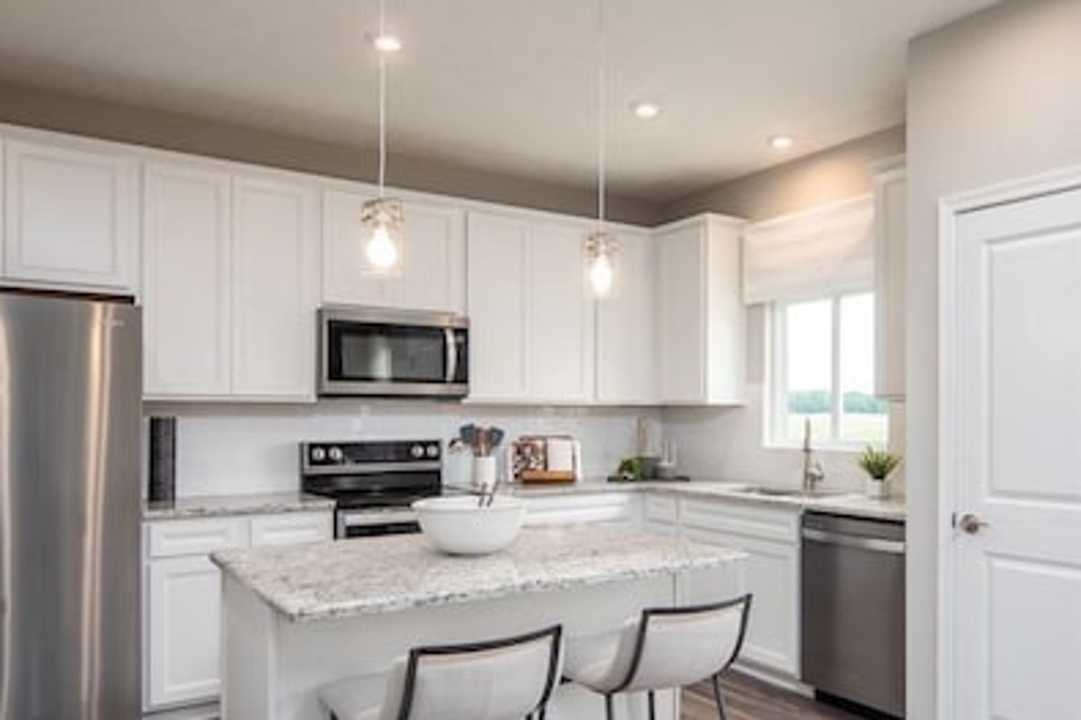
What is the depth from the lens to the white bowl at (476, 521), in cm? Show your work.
Opposite edges: (415, 516), (525, 516)
Actual size parallel to the image plane ~ 29.7 cm
Size in the image = 525 - 415 = 110 px
Focal length ~ 900 px
Depth = focal length * actual size / size in the image = 900 * 29.7 / 110 = 243.0 cm
